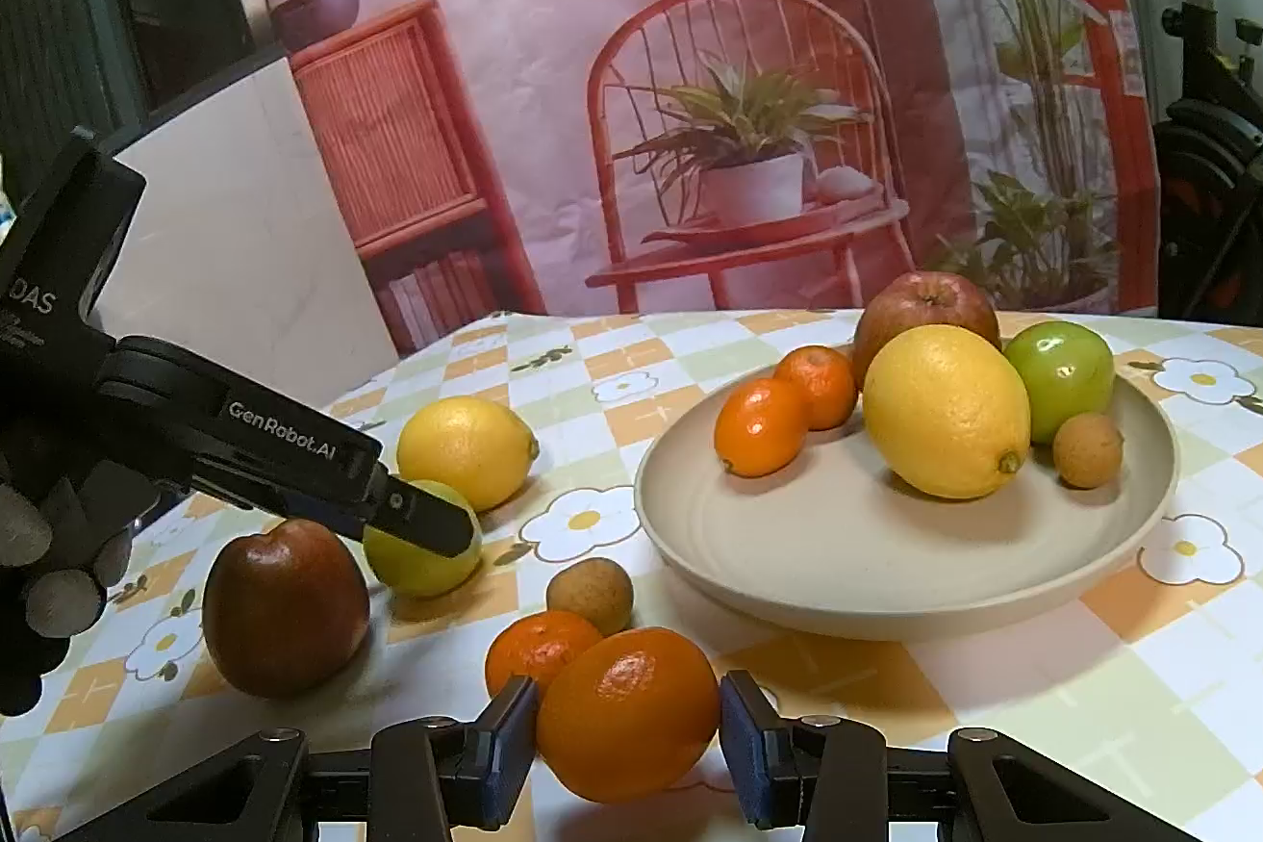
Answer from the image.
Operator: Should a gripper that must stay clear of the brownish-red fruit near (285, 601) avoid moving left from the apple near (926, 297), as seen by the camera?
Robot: yes
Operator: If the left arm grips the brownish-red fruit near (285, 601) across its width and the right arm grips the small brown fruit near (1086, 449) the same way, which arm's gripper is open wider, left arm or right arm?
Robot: left arm
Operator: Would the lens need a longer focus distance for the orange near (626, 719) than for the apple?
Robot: no
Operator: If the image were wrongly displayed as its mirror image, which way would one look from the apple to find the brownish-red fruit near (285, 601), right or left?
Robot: right
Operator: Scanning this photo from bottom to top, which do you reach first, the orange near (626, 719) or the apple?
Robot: the orange
